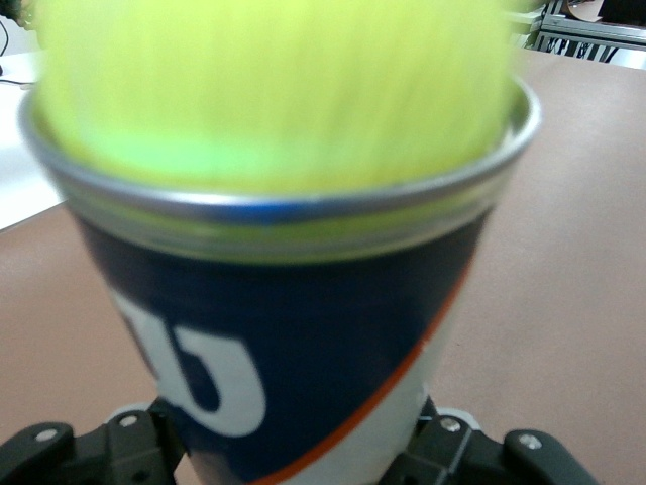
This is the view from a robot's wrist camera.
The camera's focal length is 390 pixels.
Depth comparison of pixel [608, 245] and pixel [264, 73]: the farther is pixel [608, 245].
The straight-line distance between pixel [433, 367] and the ball at [274, 91] is 21.1 cm.
The ball at [274, 91] is at a depth of 6.4 cm.
The 3D distance between pixel [75, 277] and pixel [565, 258] comes to 42.5 cm.
